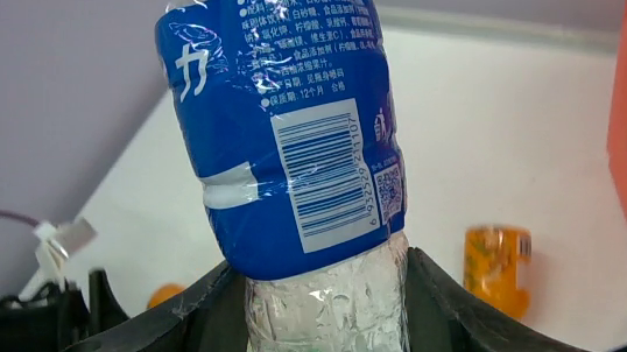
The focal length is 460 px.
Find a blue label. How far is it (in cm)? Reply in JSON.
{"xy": [276, 62], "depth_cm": 10.3}
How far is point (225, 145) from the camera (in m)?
0.11
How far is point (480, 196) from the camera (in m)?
0.53
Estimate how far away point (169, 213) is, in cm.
68.5
